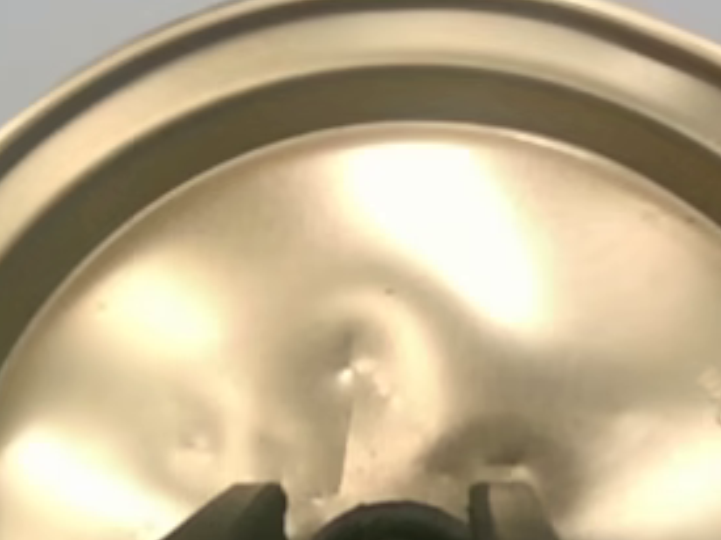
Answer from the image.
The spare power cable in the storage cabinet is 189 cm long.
distance the point at <562, 389> and the golden lid @ <680, 352>
Reply in plain English.
The direct distance between the point at <562, 389> and the golden lid @ <680, 352> works out to 1.8 cm.
Camera-to-point at <200, 425> range? Reply in plain English.
The distance from the camera to the point at <200, 425> is 15.1 cm.
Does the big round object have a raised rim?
Yes, it does
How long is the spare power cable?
189 cm
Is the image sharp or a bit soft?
A bit soft and blurry
Tell me the distance from the viewpoint to the golden lid @ <680, 352>. Reply in plain English.
The distance between the camera and the golden lid @ <680, 352> comes out to 14.0 cm.
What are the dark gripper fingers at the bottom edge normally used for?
Gripping and holding objects
From the camera's point of view, is the point at <82, 475> more than 20 cm away? (yes/no)
No
